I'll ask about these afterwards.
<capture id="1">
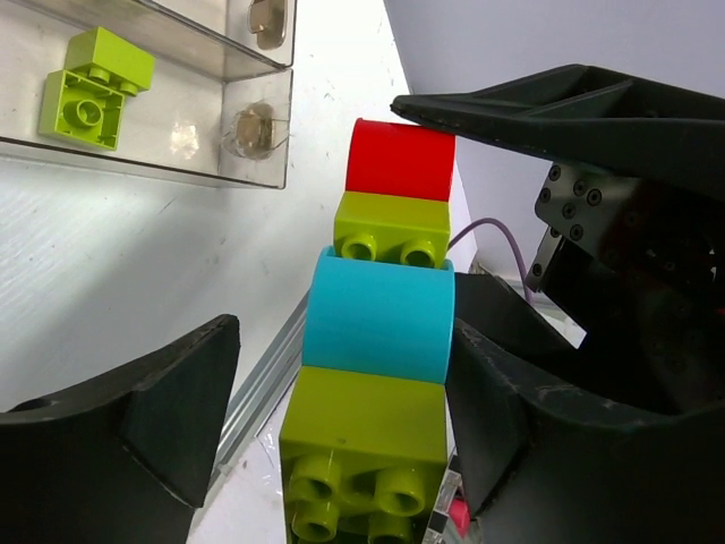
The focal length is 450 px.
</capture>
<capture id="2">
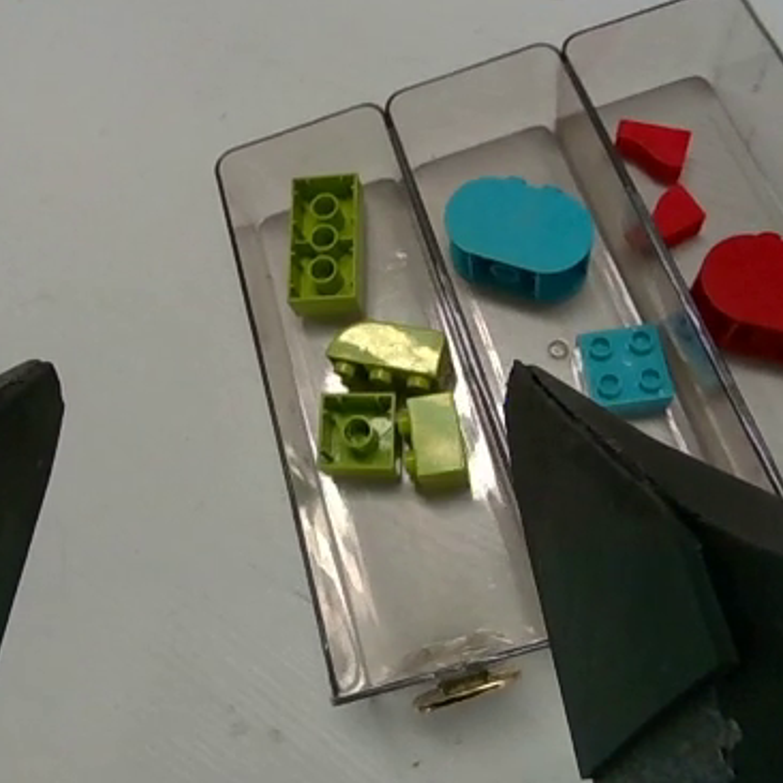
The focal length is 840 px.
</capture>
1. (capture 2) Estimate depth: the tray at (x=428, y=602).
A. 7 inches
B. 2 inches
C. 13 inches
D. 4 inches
C
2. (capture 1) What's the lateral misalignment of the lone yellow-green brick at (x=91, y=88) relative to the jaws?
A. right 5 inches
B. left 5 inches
B
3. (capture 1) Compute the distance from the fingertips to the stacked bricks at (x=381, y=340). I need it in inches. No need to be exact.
2 inches
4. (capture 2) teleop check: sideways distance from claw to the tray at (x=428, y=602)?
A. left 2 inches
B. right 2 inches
B
